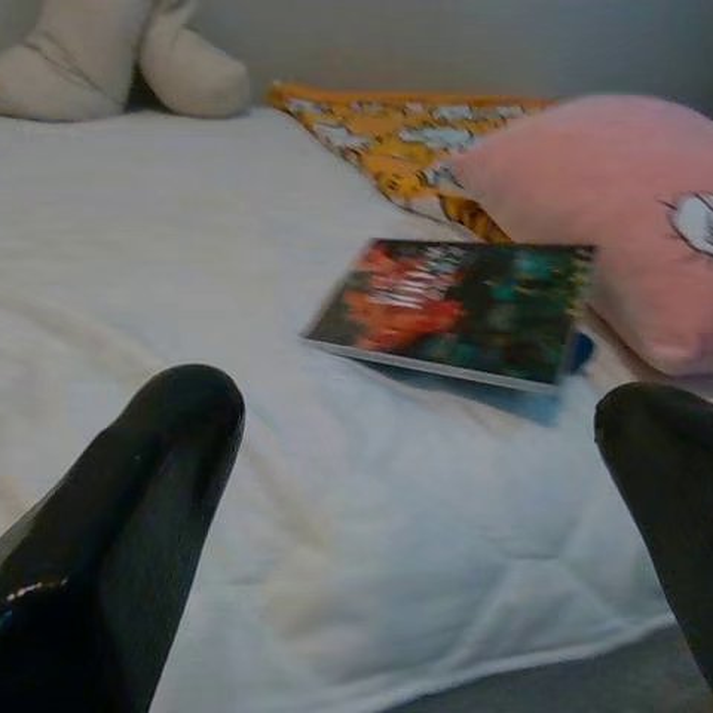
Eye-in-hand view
Please work out how wide the book is. Tell me briefly.

From the image, the width of the book is estimated at 20.2 cm.

What depth would a depth sensor at the camera report for the pink pillow? Tell me briefly.

Along the camera's viewing axis, the pink pillow is 47.0 cm out.

What depth does the camera see the book at? Tell me briefly.

The camera is separated from the book by 46.8 cm.

